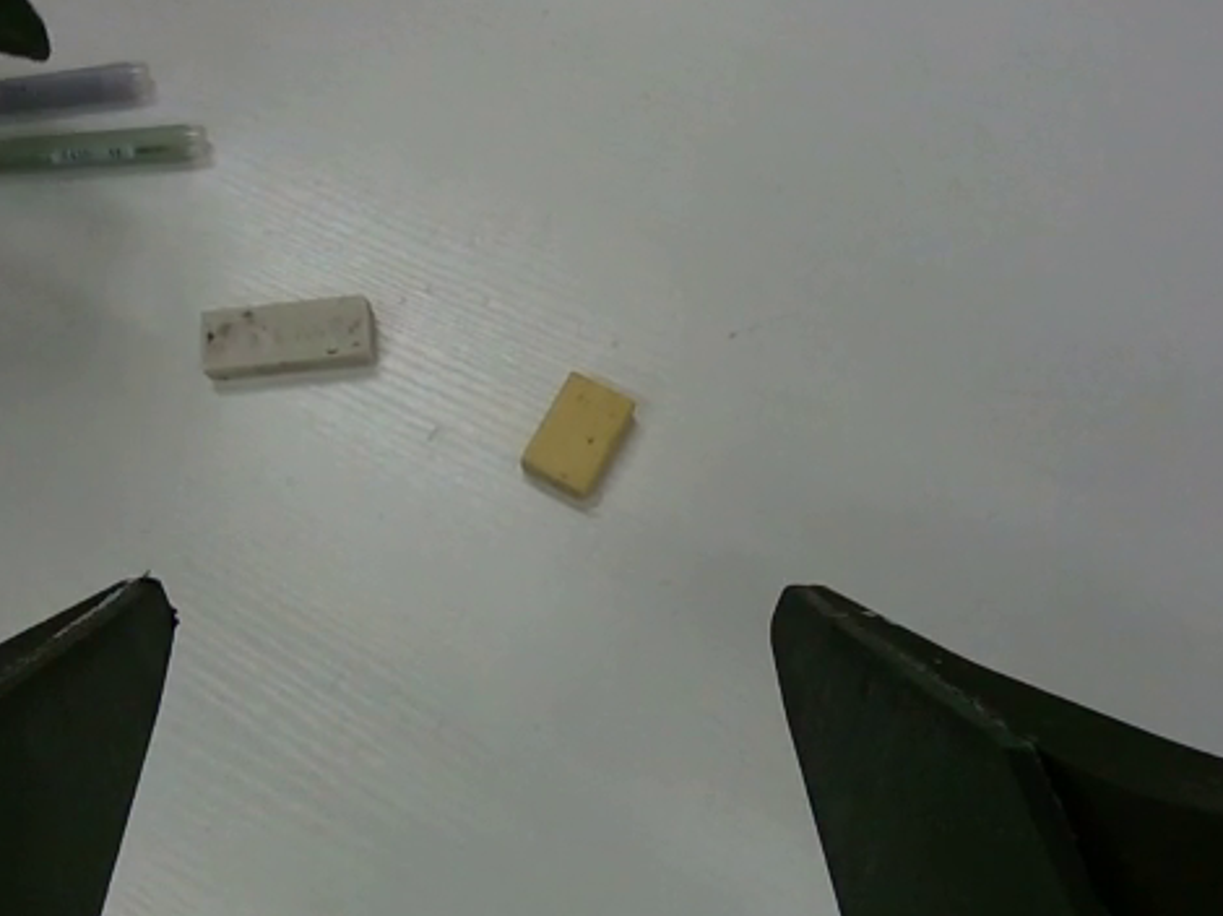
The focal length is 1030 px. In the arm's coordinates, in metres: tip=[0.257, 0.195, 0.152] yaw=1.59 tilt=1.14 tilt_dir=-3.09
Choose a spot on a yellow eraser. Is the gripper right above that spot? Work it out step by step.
Yellow eraser: at (568, 454)
Spot straight below the gripper: (511, 684)
Offset right in the image ≈ 0.018 m
Offset up in the image ≈ 0.065 m
Image right, in the arm's axes = (cos(yaw), sin(yaw)) = (cos(1.59), sin(1.59)) = (-0.019, 1.000)
Image up, in the arm's axes = (-sin(yaw), cos(yaw)) = (-1.000, -0.019)
Move = offset right * image right + offset up * image up = 0.018 * (-0.019, 1.000) + 0.065 * (-1.000, -0.019) = (-0.065, 0.017) m
Goal = tip + move = (0.257, 0.195) + (-0.065, 0.017) = (0.192, 0.212) m
Length of the move = sqrt((-0.065)^2 + 0.017^2) = 0.067 m
Lined up (within 0.02 m)? 0.067 >= 0.02, so no
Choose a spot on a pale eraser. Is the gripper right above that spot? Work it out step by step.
Pale eraser: at (326, 334)
Spot straight below the gripper: (511, 684)
Offset right in the image ≈ -0.055 m
Offset up in the image ≈ 0.105 m
Image right, in the arm's axes = (cos(yaw), sin(yaw)) = (cos(1.59), sin(1.59)) = (-0.019, 1.000)
Image up, in the arm's axes = (-sin(yaw), cos(yaw)) = (-1.000, -0.019)
Move = offset right * image right + offset up * image up = -0.055 * (-0.019, 1.000) + 0.105 * (-1.000, -0.019) = (-0.104, -0.057) m
Goal = tip + move = (0.257, 0.195) + (-0.104, -0.057) = (0.153, 0.138) m
Length of the move = sqrt((-0.104)^2 + (-0.057)^2) = 0.119 m
Lined up (within 0.02 m)? 0.119 >= 0.02, so no
